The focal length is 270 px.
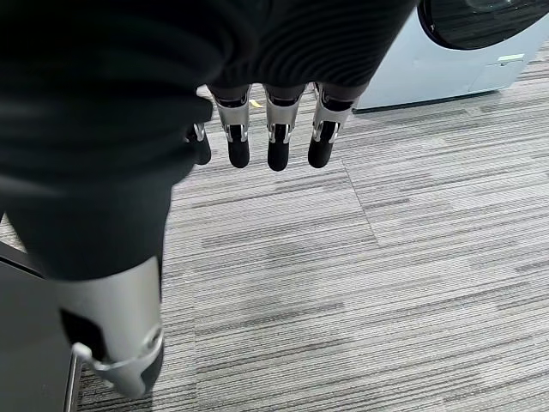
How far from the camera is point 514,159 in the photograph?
78.4 cm

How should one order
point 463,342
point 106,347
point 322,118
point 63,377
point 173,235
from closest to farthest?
point 106,347, point 322,118, point 63,377, point 463,342, point 173,235

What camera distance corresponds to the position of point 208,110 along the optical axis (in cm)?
8.1

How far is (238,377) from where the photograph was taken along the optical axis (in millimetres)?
538

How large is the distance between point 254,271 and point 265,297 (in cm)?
6.5

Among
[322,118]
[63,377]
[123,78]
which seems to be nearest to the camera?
[123,78]

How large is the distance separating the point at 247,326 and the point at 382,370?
0.902 ft

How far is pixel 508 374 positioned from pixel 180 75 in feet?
2.407

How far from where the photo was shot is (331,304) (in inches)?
23.38

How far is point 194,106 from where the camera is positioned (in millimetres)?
74

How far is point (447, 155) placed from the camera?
31.50 inches

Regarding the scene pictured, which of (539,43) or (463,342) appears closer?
(463,342)

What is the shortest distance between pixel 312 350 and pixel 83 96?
59.0cm

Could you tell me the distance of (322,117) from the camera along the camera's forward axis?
0.533 feet

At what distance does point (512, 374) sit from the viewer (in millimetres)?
508

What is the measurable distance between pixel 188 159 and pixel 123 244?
2.9cm

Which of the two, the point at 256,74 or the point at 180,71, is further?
the point at 256,74

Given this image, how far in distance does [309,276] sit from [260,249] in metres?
0.133

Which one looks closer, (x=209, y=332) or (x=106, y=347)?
(x=106, y=347)

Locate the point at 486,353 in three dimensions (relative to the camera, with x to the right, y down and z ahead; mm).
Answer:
(440, 261, 530)

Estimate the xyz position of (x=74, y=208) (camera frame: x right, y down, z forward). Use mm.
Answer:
(-44, -3, 65)

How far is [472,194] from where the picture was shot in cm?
72.7

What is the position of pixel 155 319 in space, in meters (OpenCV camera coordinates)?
(-0.034, 0.032, 0.088)
